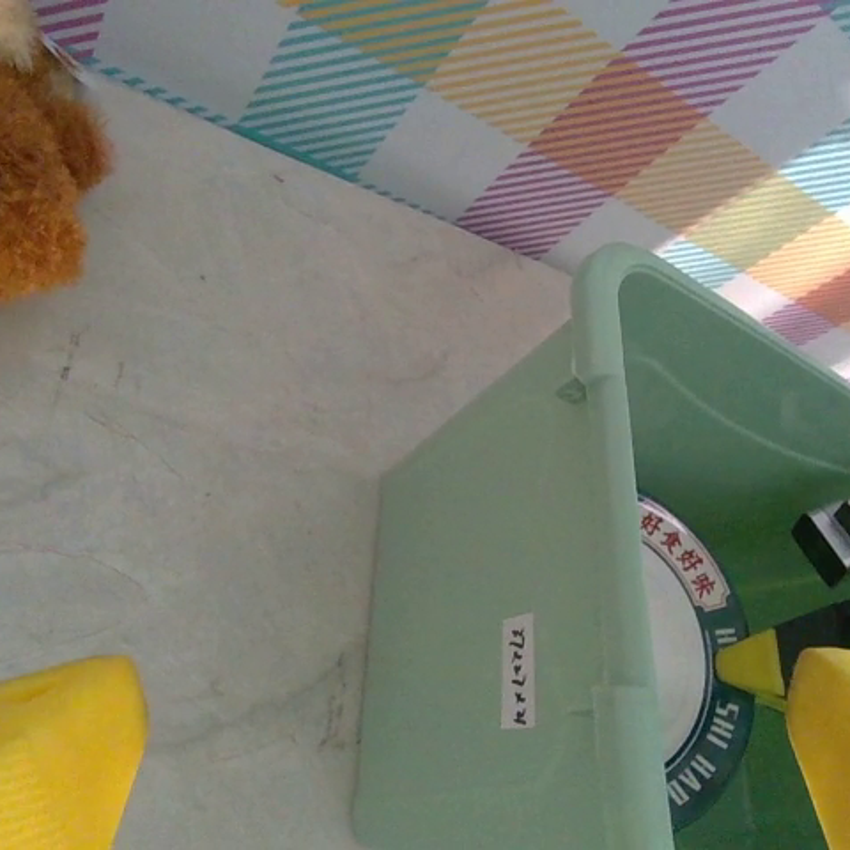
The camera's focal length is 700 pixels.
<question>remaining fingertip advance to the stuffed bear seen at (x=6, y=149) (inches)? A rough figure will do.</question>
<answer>roughly 8in</answer>
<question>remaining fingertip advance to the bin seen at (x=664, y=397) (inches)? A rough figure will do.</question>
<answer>roughly 10in</answer>
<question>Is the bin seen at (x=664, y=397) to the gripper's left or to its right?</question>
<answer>right</answer>
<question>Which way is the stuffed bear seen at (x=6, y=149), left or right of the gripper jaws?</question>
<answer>left</answer>
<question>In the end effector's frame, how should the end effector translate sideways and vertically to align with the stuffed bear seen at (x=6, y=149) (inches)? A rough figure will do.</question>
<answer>left: 7in; up: 2in</answer>
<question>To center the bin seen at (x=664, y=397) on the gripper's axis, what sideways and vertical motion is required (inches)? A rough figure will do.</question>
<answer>right: 4in; down: 3in</answer>
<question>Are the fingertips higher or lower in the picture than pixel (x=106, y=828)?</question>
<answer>higher</answer>
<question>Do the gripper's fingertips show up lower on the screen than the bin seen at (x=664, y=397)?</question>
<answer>yes</answer>
